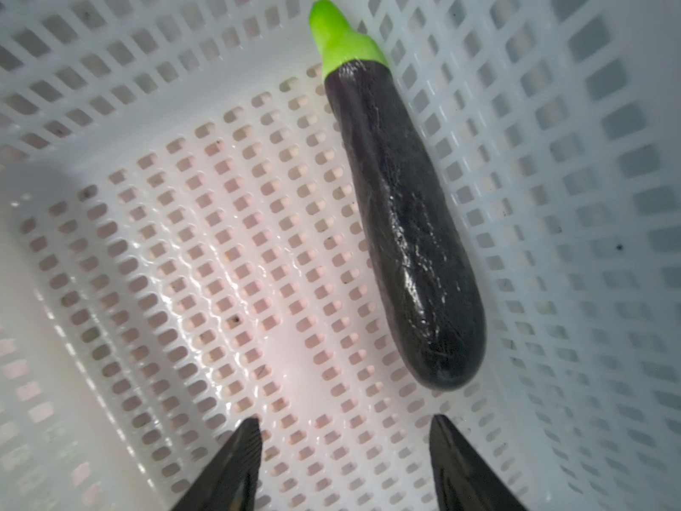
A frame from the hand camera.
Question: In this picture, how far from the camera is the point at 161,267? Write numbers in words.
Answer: fifteen centimetres

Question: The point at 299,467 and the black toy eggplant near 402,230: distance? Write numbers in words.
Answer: thirteen centimetres

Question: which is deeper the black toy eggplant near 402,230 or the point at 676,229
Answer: the black toy eggplant near 402,230

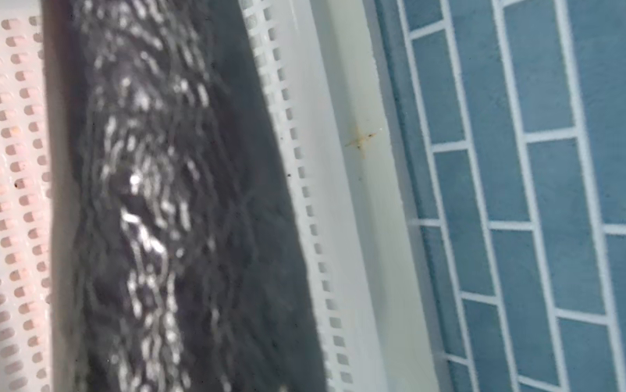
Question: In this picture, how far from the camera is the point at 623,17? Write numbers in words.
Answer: thirty-seven centimetres

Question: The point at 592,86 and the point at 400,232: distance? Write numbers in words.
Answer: seventeen centimetres

